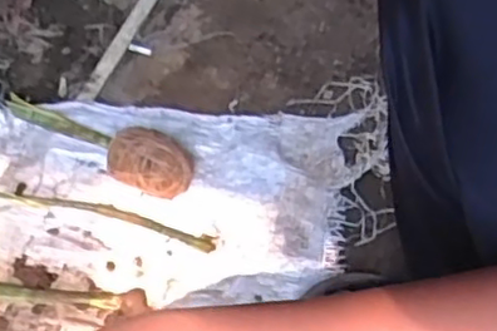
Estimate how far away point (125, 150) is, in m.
0.880
